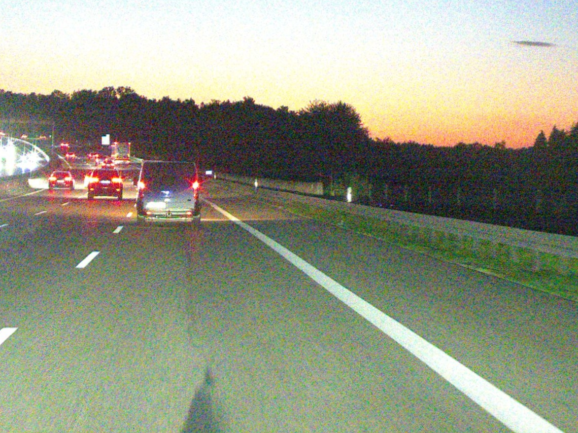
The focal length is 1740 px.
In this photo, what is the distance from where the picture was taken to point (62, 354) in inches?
586

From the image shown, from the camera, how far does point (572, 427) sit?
36.4ft

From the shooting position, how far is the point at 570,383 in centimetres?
1349

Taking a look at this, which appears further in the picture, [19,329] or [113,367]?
[19,329]

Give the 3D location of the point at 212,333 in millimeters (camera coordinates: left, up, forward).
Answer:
(750, -1139, 17024)

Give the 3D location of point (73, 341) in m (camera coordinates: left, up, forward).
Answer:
(2.00, -1.16, 16.11)

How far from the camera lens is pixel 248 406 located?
1171 cm

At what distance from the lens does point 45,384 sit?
503 inches

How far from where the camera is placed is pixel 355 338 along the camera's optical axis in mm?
16912

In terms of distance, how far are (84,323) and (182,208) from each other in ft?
109

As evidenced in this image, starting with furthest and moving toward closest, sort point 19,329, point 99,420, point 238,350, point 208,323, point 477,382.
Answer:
point 208,323
point 19,329
point 238,350
point 477,382
point 99,420

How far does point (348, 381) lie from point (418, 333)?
4427 mm

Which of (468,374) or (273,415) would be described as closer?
(273,415)

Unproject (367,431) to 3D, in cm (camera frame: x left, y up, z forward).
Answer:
(-48, -130, 1065)

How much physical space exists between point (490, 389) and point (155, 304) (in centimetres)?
852

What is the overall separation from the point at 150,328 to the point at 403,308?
424 centimetres

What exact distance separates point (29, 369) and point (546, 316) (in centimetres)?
818

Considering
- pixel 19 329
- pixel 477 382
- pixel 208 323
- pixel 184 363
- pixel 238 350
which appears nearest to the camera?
pixel 477 382

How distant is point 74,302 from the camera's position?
20.9 meters

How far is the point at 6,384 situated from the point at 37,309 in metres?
6.99

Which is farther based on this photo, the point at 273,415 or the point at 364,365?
the point at 364,365

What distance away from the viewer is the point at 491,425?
36.5 feet

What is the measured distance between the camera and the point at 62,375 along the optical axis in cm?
1336
